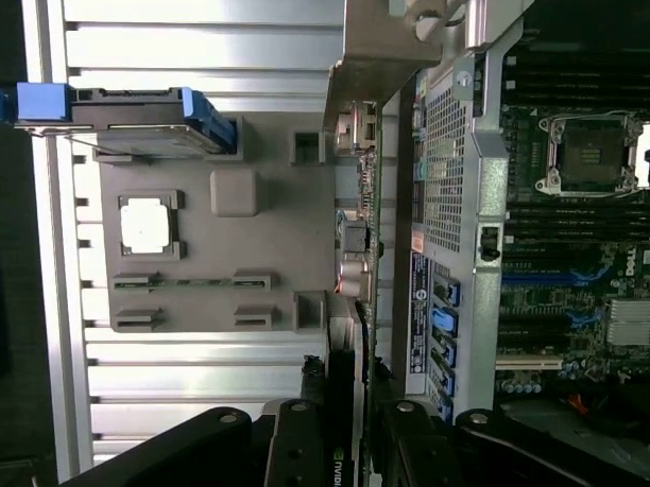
<question>does the camera sit more than 690 millimeters from point <172, 266>
1) Yes
2) No</question>
<answer>2</answer>
<question>Need depth of point <411, 277> from the camera.
1) 742 millimeters
2) 212 millimeters
3) 396 millimeters</question>
<answer>3</answer>
<question>Is the separation between the silver end bracket seen at <375, 52> and the camera under 200 millimeters?
1) Yes
2) No</question>
<answer>1</answer>
<question>Figure out whether point <488, 211> or point <465, 428> is nearer the camera.
1) point <465, 428>
2) point <488, 211></question>
<answer>1</answer>
